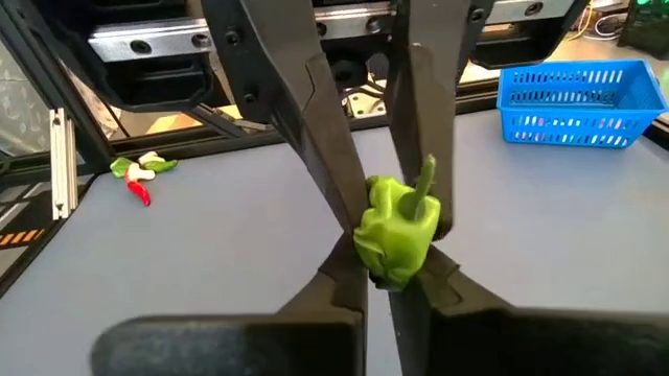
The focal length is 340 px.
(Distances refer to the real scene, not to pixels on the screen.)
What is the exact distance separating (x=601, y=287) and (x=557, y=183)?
0.13 metres

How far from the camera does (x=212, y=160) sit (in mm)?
507

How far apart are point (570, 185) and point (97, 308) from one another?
1.582 feet

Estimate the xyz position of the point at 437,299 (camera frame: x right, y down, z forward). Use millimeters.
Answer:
(19, 21, 62)

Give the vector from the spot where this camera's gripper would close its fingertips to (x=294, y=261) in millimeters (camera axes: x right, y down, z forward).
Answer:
(-49, 53, 214)

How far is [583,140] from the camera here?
39.0 cm

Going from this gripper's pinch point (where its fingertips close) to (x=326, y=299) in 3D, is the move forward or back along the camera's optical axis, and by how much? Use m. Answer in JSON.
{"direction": "back", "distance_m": 0.047}

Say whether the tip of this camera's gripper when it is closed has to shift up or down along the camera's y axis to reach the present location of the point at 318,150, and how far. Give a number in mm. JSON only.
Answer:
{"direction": "up", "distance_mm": 28}

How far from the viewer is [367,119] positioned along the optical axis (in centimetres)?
50.0

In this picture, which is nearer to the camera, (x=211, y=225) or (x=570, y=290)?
(x=570, y=290)

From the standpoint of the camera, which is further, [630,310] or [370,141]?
[370,141]

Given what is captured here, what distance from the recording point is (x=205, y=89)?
127 mm

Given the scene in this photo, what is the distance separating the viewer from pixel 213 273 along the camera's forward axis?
326 millimetres

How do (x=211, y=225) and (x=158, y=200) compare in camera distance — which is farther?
(x=158, y=200)

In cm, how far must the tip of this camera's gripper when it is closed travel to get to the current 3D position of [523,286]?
21.9

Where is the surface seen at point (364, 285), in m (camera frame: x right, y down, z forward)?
(0.006, 0.020, 0.070)

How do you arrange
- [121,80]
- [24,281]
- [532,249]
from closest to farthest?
1. [121,80]
2. [532,249]
3. [24,281]

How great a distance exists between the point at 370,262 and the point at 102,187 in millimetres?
533

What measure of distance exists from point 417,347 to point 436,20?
0.268 feet

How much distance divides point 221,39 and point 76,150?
0.53 meters

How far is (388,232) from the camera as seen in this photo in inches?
3.06

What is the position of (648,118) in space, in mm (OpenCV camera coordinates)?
(325, -71, 348)

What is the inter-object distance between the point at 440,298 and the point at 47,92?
566 millimetres

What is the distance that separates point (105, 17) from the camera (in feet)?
0.34

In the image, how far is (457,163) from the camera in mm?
410

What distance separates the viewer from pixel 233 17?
0.289ft

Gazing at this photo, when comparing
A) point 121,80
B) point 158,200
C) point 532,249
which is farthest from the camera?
point 158,200
